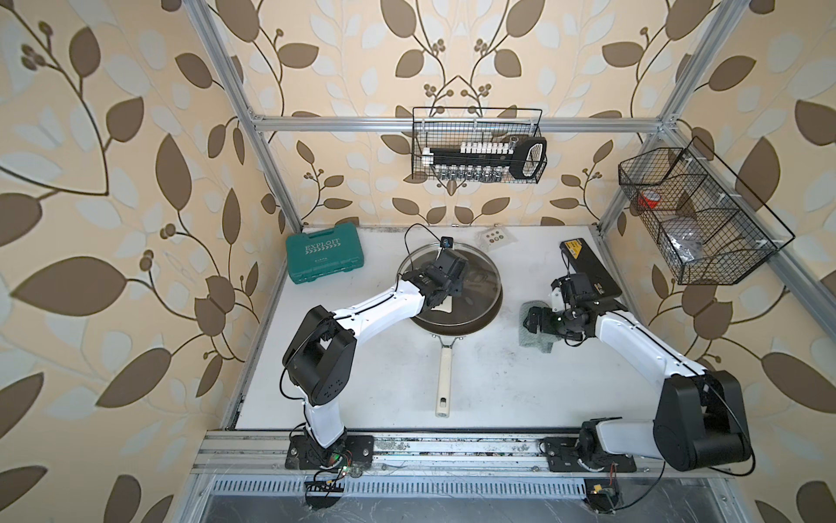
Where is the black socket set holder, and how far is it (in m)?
(524, 157), 0.851 m
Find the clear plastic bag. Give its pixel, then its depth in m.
(687, 244), 0.739 m
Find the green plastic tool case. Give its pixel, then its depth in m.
(315, 253), 1.085 m
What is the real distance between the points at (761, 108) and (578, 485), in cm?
89.9
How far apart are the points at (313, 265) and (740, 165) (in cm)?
115.5
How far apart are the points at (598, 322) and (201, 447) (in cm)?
94.0
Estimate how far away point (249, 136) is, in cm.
94.4
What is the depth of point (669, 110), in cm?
88.9
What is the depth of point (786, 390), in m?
0.63
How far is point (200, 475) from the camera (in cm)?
72.7
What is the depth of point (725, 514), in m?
0.68
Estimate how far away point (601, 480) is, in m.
0.72
